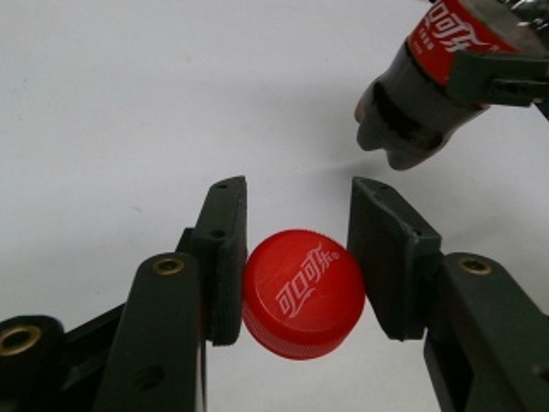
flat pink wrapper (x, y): no flat pink wrapper in this image
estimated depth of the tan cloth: no tan cloth in this image
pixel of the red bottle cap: x=304, y=292
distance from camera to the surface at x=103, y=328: 69 millimeters
